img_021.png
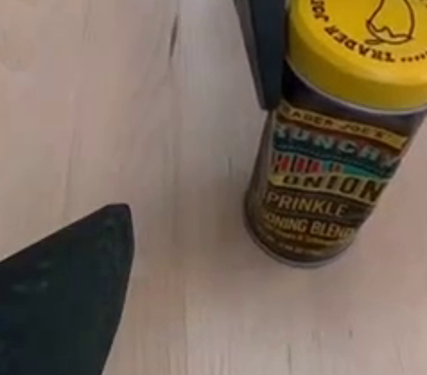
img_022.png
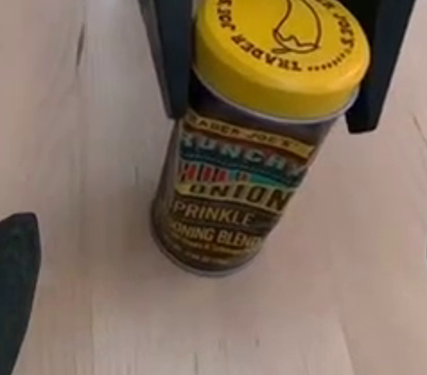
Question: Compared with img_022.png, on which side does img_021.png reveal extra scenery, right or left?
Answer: left

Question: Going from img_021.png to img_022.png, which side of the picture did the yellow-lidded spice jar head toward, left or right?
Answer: left

